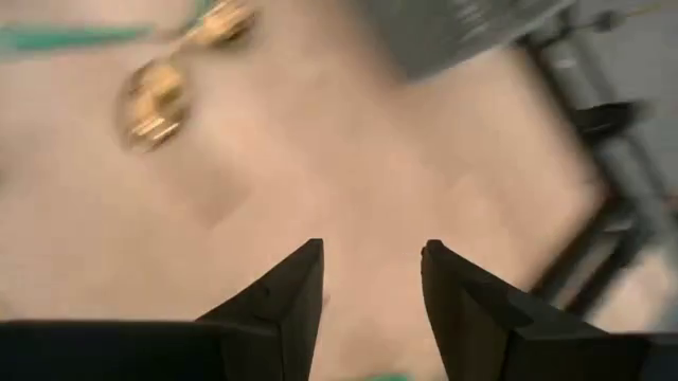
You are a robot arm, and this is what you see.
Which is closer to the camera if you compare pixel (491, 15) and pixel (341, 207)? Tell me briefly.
Pretty sure it's pixel (491, 15).
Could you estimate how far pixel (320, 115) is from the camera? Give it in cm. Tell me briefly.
30.0cm.
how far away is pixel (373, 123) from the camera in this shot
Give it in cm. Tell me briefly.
It's about 31.3cm away.
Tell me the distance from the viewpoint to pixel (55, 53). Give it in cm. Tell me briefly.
It's roughly 24.4cm from the lens.
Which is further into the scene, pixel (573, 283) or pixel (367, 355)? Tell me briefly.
Pixel (573, 283) sits farther back.
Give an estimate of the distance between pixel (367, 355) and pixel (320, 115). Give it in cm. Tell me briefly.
It's about 22.5cm.
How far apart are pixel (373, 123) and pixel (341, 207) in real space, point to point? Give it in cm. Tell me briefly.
8.3cm
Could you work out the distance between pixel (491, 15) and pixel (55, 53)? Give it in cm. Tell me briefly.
It comes to 30.3cm.
